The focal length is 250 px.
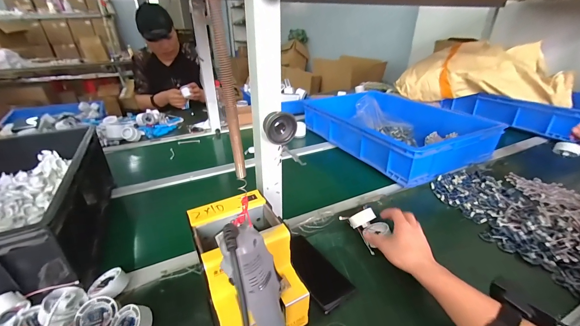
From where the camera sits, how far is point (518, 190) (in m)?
0.706

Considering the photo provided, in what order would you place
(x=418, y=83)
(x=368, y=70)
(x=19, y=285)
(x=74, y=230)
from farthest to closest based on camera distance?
(x=368, y=70), (x=418, y=83), (x=74, y=230), (x=19, y=285)

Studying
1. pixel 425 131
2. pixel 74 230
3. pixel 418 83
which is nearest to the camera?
pixel 74 230

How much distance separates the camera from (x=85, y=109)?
1806mm

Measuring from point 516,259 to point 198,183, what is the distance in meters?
1.094

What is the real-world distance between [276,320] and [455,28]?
84.68 inches

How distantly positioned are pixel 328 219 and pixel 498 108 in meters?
1.036

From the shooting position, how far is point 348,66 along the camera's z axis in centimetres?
236.5

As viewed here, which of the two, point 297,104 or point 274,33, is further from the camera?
point 297,104

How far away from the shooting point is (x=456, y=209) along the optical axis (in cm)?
63.5

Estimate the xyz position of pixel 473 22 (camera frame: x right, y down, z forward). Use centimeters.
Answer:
(119.2, -91.6, 165.3)

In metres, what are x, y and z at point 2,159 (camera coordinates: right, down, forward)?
(-0.707, -0.009, 0.626)

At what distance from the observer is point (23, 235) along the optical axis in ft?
1.132

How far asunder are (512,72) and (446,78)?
25.0cm

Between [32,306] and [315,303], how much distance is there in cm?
42.3

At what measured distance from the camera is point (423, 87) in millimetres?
1236

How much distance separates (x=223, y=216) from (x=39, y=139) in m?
0.606

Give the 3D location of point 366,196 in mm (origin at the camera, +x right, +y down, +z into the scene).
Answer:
(199, 88, 662)

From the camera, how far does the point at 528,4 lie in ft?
4.961

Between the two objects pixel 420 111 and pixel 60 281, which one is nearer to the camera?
pixel 60 281

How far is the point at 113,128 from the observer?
0.992 meters

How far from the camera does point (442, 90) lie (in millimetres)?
1213

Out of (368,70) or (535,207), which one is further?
(368,70)
